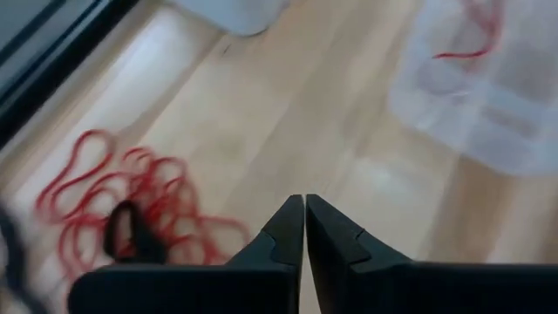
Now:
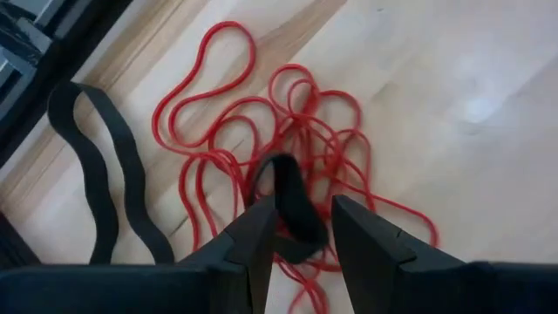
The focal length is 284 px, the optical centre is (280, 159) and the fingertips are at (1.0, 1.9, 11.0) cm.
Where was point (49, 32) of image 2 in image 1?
out of view
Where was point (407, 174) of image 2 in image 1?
[220, 198]
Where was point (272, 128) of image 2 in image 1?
[127, 189]
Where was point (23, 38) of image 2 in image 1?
out of view
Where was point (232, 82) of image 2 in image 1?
[96, 167]
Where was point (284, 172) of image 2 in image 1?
[137, 214]
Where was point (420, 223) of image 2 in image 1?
[235, 228]
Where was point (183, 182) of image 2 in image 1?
[61, 247]
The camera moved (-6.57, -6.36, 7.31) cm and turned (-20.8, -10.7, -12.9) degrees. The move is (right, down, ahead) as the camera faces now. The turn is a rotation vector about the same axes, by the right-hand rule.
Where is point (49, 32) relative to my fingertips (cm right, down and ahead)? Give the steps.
In image 1: out of view, so can't triangulate
Estimated depth ≈ 15.7 cm
Right of the camera ≈ -13.0 cm
Down from the camera ≈ -7.1 cm
Offset = (right, down, depth) - fingertips = (-13.0, -7.1, 15.7) - (1.0, 1.9, 11.0) = (-14.0, -9.0, 4.7) cm
Would the fingertips close on that exact spot? no
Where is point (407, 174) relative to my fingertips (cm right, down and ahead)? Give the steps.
In image 1: (220, 198)
Lens distortion: small
With the camera's turn undone = (220, 198) rotated by (20.8, 10.7, 12.9) degrees = (278, 86)
Parallax in x = 278 - 407 = -129 px
Pixels from centre = 278 - 280 = -2 px
Depth = (focal length × move right - pixels from centre × move ahead) / parallax = (284 × (-6.57) - (-2) × 7.31) / (-129) = (-1865.88 - (-14.62)) / (-129) = -1851.26 / (-129) = 14.4 cm
Right of the camera = (x - centre x) × depth / focal length = (407 - 280) × 14.4 / 284 = 6.4 cm
Down from the camera = (y - centre y) × depth / focal length = (174 - 159) × 14.4 / 284 = 0.8 cm
Offset = (right, down, depth) - fingertips = (6.4, 0.8, 14.4) - (1.0, 1.9, 11.0) = (5.4, -1.1, 3.4) cm
Would the fingertips close on that exact spot? no
